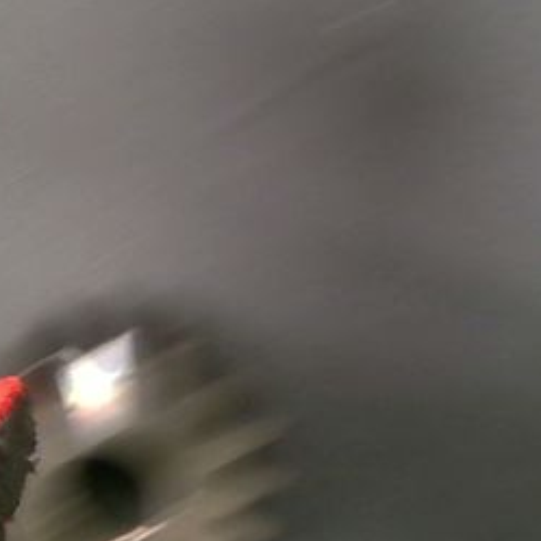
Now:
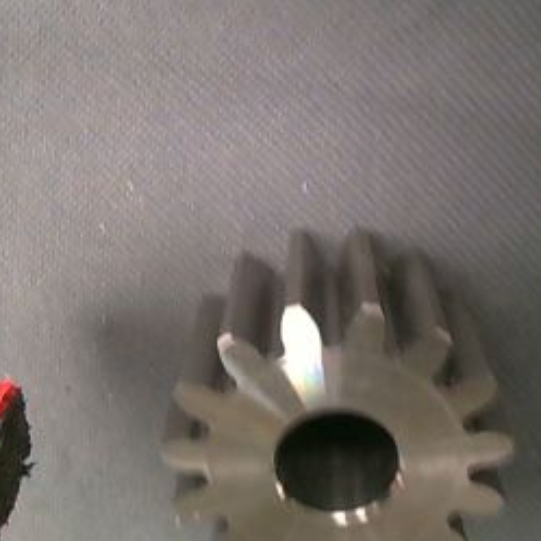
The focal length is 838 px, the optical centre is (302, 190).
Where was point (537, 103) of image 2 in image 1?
[312, 219]
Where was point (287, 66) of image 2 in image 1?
[103, 156]
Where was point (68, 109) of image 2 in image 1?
out of view
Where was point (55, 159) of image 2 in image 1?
out of view
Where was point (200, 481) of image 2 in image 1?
out of view
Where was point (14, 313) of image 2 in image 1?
out of view
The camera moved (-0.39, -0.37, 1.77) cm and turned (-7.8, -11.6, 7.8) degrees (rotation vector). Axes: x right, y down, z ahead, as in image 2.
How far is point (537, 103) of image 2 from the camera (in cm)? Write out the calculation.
Match in image 1: (312, 219)
Lens distortion: small
Corrected for the turn = (312, 219) rotated by (7.8, 11.6, -7.8) degrees = (481, 90)
Parallax in x = 481 - 537 = -56 px
Pixels from centre = 481 - 302 = 179 px
Depth = (focal length · move right - pixels from centre · move ahead) / parallax = (838 · (-0.39) - 179 · 1.77) / (-56) = (-326.82 - 316.83) / (-56) = -643.65 / (-56) = 11.5 cm
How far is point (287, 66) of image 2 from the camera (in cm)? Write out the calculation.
Match in image 1: (103, 156)
Lens distortion: small
Corrected for the turn = (103, 156) rotated by (7.8, 11.6, -7.8) degrees = (264, 59)
Parallax in x = 264 - 287 = -23 px
Pixels from centre = 264 - 302 = -38 px
Depth = (focal length · move right - pixels from centre · move ahead) / parallax = (838 · (-0.39) - (-38) · 1.77) / (-23) = (-326.82 - (-67.26)) / (-23) = -259.56 / (-23) = 11.3 cm
